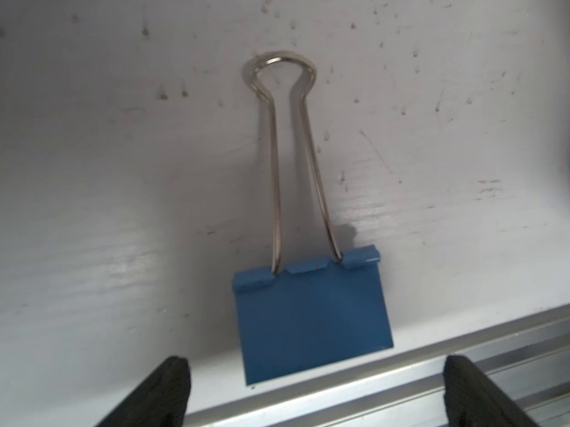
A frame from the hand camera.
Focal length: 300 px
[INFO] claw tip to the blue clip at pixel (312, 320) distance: 0.014 metres.
